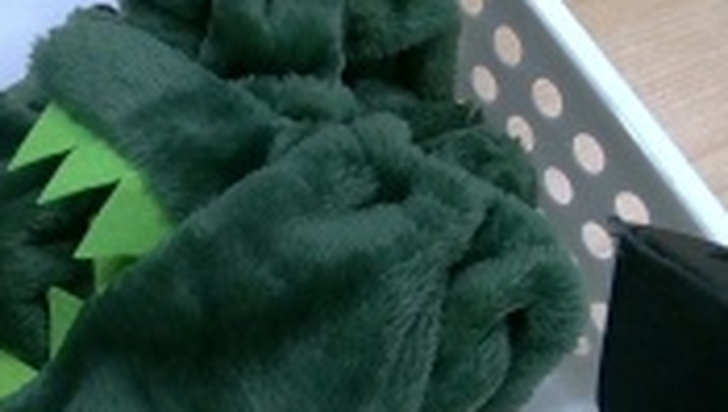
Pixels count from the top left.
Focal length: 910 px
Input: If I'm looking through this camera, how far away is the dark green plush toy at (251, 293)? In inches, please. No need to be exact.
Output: ~6 in
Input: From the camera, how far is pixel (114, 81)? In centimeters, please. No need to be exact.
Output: ~16 cm
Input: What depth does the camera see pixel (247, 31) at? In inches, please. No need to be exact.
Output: ~7 in
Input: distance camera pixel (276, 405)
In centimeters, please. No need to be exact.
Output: ~14 cm
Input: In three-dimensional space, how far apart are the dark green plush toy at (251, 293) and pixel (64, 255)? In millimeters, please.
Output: ~49 mm
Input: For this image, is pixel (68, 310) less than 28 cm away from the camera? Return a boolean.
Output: true
